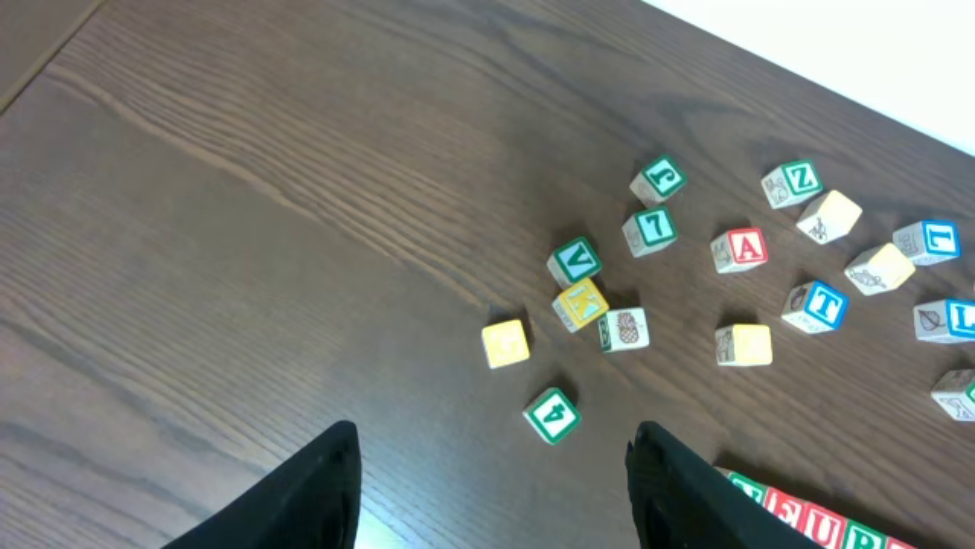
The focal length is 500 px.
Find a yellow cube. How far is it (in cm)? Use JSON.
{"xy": [506, 343], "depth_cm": 37.2}
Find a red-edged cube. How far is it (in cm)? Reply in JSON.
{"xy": [739, 250], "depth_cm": 40.0}
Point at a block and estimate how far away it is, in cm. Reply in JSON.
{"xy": [881, 269], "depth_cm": 40.3}
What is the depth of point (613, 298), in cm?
41.7
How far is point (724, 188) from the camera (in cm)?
44.7
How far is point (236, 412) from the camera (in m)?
0.378
